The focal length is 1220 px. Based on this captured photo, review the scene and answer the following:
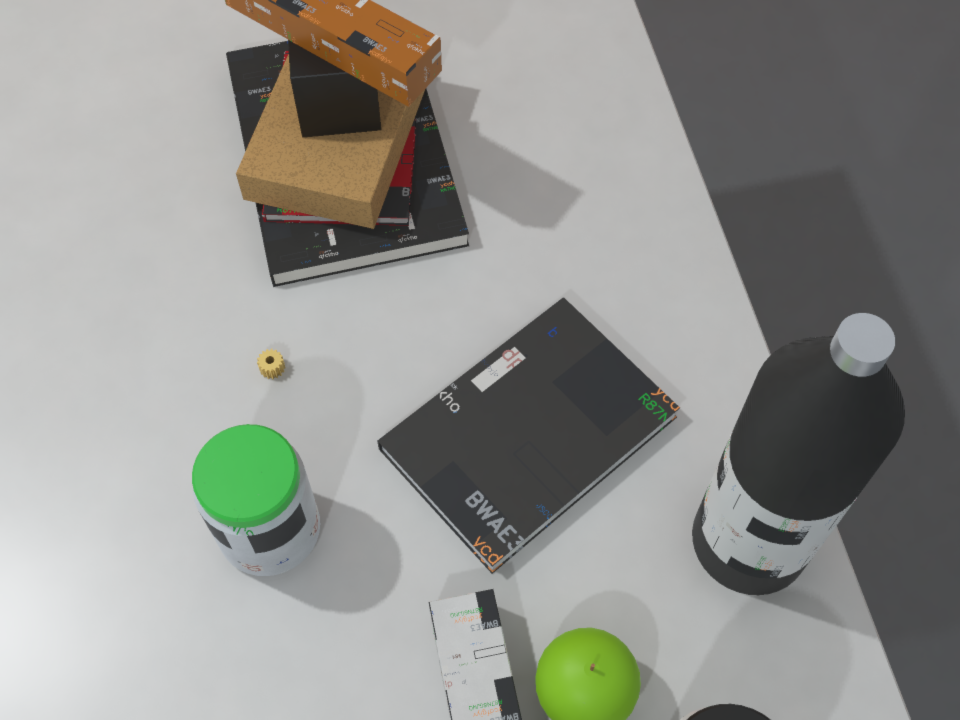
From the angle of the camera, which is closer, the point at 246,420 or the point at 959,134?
the point at 246,420

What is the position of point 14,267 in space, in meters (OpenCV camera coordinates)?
(-0.393, -0.078, 1.031)

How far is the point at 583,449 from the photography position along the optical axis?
36.73 inches

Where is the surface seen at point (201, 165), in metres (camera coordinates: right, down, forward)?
(-0.247, -0.172, 1.081)

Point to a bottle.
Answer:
[799,455]

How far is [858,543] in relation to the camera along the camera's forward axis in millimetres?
1696

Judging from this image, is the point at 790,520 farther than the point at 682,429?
No

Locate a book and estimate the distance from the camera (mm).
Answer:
[527, 432], 940 mm

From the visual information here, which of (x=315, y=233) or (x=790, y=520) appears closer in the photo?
(x=790, y=520)

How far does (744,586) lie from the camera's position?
88.4 centimetres

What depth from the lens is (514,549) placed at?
0.91m

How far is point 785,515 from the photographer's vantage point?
759mm

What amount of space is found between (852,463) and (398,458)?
0.36 metres

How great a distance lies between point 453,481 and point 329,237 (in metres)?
0.24

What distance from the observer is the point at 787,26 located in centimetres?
214.3

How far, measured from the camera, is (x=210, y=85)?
112.4 cm

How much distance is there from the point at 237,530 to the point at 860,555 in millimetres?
1119

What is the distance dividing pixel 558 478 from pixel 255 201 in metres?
0.35

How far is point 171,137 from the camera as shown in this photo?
109.6 centimetres
